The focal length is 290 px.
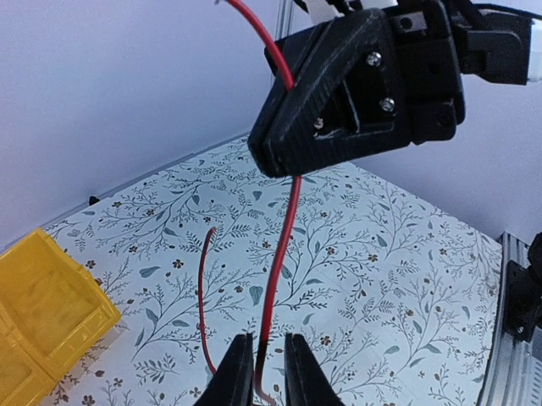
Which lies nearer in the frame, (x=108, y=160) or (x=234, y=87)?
(x=108, y=160)

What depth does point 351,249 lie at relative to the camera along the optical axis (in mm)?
470

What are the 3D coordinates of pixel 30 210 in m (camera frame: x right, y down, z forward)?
(-0.440, 0.021, 0.410)

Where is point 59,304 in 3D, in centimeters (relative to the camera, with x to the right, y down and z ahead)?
(-29.3, 14.7, 31.4)

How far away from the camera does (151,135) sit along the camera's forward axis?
1.877 ft

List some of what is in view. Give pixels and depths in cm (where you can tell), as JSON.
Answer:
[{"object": "thin red wire", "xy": [284, 245]}, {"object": "yellow plastic bin", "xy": [42, 313], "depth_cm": 29.5}]

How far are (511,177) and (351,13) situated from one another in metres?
0.65

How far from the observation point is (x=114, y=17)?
37.9cm

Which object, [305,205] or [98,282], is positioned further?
[305,205]

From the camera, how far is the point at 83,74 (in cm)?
39.0

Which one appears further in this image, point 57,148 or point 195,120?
point 195,120

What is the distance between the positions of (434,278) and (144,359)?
0.46m

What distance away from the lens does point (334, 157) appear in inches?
3.98

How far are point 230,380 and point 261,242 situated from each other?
40.0cm

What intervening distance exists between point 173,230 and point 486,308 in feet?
1.84

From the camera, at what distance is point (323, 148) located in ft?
0.32

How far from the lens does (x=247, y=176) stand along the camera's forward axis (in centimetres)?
61.0

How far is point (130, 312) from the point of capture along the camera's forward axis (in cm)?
33.2
